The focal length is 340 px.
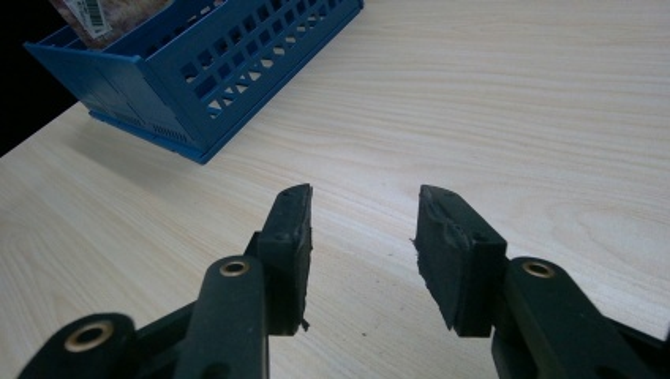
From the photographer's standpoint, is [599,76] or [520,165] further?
[599,76]

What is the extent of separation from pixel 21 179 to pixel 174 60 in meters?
0.267

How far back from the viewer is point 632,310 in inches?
5.41

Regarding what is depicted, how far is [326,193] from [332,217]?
0.068 ft

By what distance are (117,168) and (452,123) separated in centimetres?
30.1

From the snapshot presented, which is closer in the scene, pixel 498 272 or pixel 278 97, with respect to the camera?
pixel 498 272

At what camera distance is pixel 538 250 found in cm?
16.3

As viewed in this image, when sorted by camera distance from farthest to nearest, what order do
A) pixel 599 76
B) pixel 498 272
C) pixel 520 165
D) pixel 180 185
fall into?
1. pixel 180 185
2. pixel 599 76
3. pixel 520 165
4. pixel 498 272

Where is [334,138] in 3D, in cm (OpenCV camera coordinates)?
(0.0, -3.9, 26.1)

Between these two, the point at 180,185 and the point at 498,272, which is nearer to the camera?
the point at 498,272

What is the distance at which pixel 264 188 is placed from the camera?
24.6 cm

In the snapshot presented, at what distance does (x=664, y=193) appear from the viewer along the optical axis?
0.163 m

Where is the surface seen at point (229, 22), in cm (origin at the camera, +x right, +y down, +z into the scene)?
(-8.3, -13.2, 27.2)

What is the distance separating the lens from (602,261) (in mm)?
152

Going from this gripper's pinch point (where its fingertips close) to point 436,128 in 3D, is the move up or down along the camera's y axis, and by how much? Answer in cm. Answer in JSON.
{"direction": "up", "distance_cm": 4.8}

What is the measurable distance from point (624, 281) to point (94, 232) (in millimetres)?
339

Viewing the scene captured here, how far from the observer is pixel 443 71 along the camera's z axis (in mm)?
275

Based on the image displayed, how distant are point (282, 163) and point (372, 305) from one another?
0.432 feet

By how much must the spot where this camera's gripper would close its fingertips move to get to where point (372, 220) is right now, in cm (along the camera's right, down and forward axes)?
(1.3, 1.2, 9.0)

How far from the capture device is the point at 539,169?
192 millimetres

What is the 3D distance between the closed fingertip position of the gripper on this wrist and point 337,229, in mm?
95

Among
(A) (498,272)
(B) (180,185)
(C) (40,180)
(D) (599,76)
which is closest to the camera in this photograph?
(A) (498,272)

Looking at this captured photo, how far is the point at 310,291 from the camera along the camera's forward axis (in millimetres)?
184

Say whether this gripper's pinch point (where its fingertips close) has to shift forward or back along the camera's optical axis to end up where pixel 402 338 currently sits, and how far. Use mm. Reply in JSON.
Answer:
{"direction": "forward", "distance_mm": 43}

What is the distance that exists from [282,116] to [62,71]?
0.803 feet

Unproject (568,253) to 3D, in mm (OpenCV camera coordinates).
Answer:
(108, 30, 158)

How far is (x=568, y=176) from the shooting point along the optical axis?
0.184 m
